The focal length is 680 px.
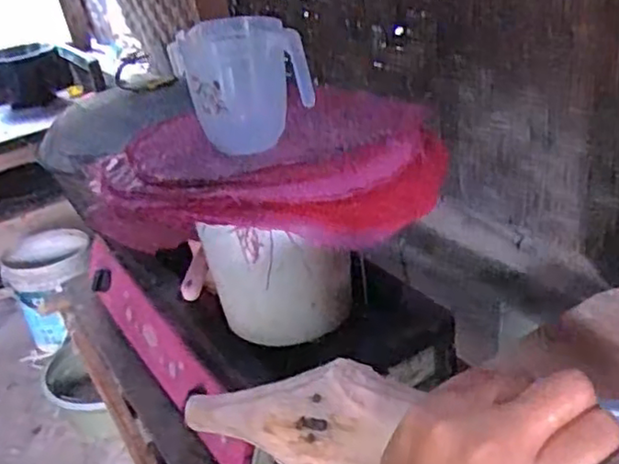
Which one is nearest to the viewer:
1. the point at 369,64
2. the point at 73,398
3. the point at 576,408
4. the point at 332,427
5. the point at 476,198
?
the point at 576,408

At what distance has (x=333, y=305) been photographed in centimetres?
96.8

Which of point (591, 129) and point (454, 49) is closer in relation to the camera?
point (591, 129)

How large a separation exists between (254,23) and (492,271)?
59.6 cm

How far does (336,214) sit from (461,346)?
23.27 inches

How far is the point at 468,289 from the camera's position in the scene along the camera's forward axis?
122.2 cm

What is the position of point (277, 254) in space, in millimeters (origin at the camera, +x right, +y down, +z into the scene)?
(-39, 29, 850)

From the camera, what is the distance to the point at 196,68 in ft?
2.690

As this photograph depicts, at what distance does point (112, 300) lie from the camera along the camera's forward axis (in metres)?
1.336

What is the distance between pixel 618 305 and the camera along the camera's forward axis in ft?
2.678

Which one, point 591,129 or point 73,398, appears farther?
point 73,398

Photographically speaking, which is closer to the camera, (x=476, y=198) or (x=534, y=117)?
(x=534, y=117)

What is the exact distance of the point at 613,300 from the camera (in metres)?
0.827

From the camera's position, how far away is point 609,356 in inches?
29.70

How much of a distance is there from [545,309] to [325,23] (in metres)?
0.820

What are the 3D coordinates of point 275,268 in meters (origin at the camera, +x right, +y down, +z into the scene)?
(-0.044, 0.047, 0.865)

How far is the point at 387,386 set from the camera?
34.4 centimetres

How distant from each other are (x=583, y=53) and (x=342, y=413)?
2.664 ft

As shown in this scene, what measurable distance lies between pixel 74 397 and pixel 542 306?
68.58 inches

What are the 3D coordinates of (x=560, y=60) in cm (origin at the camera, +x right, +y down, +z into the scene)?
(38.3, -26.2, 102.2)

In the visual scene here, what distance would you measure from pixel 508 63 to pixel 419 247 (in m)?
0.387

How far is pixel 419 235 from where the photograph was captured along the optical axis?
4.347ft

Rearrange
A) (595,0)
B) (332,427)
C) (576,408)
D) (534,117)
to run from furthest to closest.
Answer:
(534,117)
(595,0)
(332,427)
(576,408)
